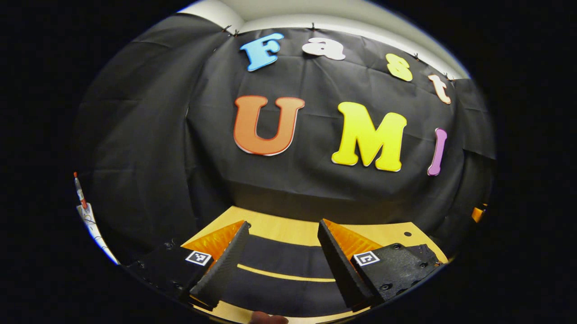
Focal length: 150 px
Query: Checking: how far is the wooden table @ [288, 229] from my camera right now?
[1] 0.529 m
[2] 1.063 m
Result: [1] 0.529 m
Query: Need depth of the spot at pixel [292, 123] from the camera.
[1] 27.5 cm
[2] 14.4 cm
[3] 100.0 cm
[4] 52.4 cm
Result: [4] 52.4 cm
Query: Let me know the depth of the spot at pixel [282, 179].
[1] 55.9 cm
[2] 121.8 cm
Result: [1] 55.9 cm
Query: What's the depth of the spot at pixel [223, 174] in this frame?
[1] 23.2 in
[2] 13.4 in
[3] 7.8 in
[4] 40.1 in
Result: [1] 23.2 in
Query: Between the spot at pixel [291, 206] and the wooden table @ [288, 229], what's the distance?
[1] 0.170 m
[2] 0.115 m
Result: [2] 0.115 m
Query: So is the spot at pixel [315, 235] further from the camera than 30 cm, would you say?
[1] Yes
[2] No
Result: [1] Yes
